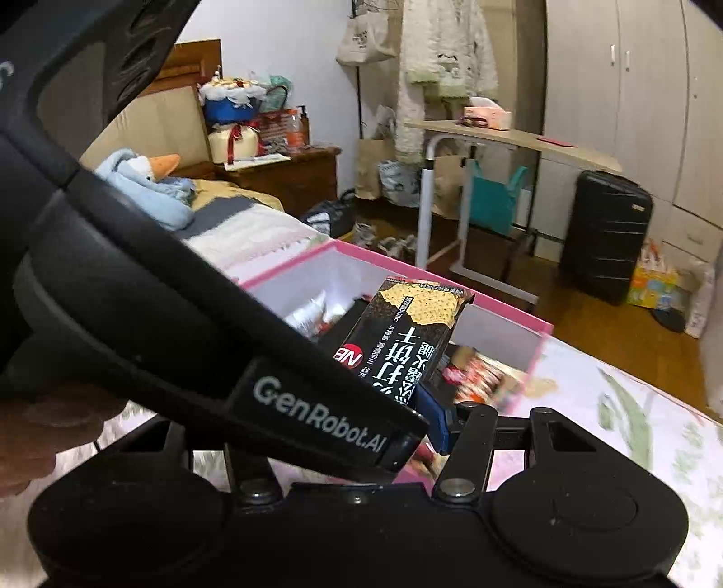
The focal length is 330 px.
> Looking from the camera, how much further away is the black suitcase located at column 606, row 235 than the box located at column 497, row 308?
It's 75.9 cm deeper.
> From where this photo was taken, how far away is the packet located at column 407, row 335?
That's 17.1 cm.
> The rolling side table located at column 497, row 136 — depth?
70.6 cm.
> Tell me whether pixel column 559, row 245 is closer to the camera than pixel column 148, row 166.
no
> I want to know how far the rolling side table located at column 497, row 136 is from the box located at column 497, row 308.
About 61.6 cm.
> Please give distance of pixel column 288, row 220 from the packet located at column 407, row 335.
Best guess: 71.4 cm.
